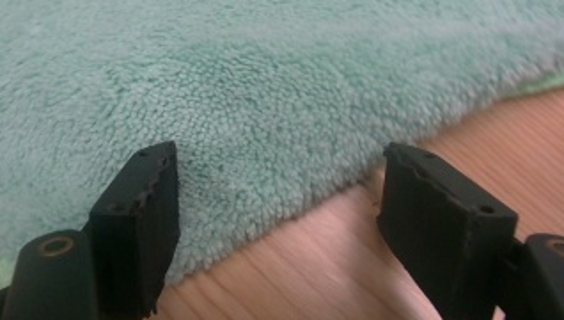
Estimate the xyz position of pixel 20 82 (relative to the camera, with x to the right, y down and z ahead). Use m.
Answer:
(-0.077, -0.023, 0.106)

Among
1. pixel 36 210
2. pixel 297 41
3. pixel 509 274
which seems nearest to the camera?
pixel 509 274

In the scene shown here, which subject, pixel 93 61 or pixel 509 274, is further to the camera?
pixel 93 61

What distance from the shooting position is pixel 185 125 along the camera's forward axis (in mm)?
98

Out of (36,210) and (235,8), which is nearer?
(36,210)

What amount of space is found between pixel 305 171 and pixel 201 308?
0.147ft

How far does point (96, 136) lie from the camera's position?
0.097 m

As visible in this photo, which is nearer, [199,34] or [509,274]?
[509,274]

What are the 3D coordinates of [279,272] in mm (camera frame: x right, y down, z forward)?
(-1, 30, 104)

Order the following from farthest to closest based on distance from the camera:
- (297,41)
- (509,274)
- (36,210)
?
1. (297,41)
2. (36,210)
3. (509,274)

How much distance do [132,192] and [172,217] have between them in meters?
0.017

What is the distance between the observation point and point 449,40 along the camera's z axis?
0.116m

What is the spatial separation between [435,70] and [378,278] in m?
0.059

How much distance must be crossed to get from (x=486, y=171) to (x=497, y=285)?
5.6cm

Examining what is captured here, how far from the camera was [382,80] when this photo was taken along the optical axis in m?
0.107

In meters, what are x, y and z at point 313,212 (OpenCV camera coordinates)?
(0.008, 0.015, 0.110)

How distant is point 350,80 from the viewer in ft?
0.349

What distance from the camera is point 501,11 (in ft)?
0.406

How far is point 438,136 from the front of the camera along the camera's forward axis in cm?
10.3

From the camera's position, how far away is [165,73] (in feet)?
0.349

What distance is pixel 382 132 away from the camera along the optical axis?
102mm
